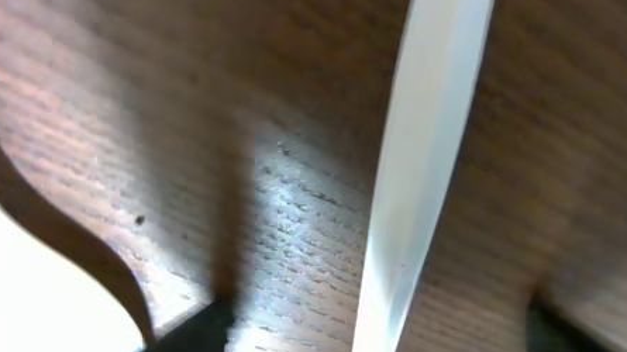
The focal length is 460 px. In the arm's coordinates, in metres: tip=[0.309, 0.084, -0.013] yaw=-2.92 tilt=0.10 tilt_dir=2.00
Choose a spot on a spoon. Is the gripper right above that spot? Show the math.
Spoon: pixel (444, 37)
Going straight down, the gripper lands at: (366, 326)
Gap right in the picture ≈ 0.010 m
Gap up in the picture ≈ 0.060 m
Picture right, in the arm's axes = (cos(yaw), sin(yaw)) = (cos(-2.92), sin(-2.92)) = (-0.976, -0.220)
Picture up, in the arm's axes = (-sin(yaw), cos(yaw)) = (0.220, -0.976)
Move = gap right * picture right + gap up * picture up = 0.010 * (-0.976, -0.220) + 0.060 * (0.220, -0.976) = (0.003, -0.061) m
Goal = tip + move = (0.309, 0.084) + (0.003, -0.061) = (0.312, 0.023) m
Distance to move = sqrt(0.003^2 + (-0.061)^2) = 0.061 m
Lined up (within 0.02 m)? 0.061 >= 0.02, so no
